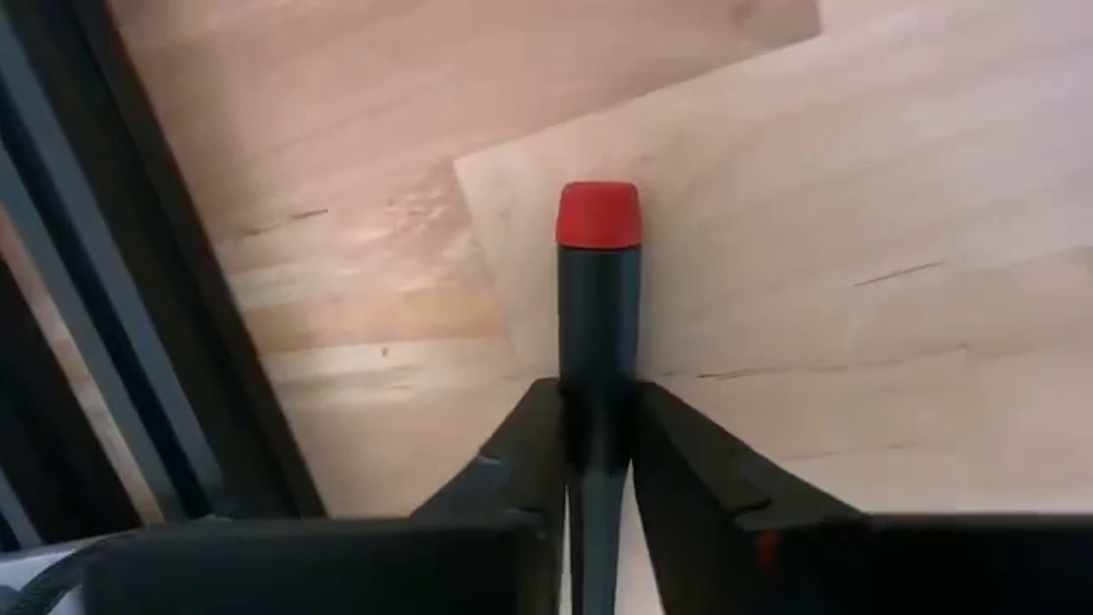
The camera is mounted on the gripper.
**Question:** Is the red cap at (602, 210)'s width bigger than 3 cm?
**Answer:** No

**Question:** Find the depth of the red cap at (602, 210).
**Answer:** 8.5 cm

